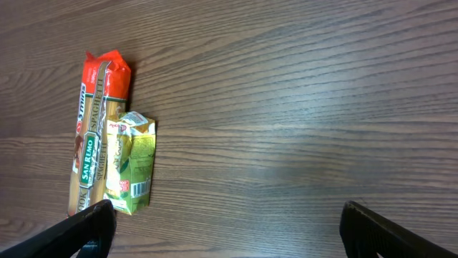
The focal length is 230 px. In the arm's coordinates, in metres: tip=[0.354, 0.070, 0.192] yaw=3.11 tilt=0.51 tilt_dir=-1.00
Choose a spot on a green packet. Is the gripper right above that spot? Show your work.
Green packet: pixel (131, 129)
Spot straight below the gripper: (277, 155)
Gap right in the picture: about -0.191 m
Gap up in the picture: about 0.030 m
Picture right, in the arm's axes = (cos(yaw), sin(yaw)) = (cos(3.11), sin(3.11)) = (-1.000, 0.032)
Picture up, in the arm's axes = (-sin(yaw), cos(yaw)) = (-0.032, -1.000)
Move = gap right * picture right + gap up * picture up = -0.191 * (-1.000, 0.032) + 0.030 * (-0.032, -1.000) = (0.190, -0.036) m
Target = tip + move = (0.354, 0.070) + (0.190, -0.036) = (0.544, 0.034) m
Length of the move = sqrt(0.190^2 + (-0.036)^2) = 0.193 m
Lined up (within 0.02 m)? 0.193 >= 0.02, so no
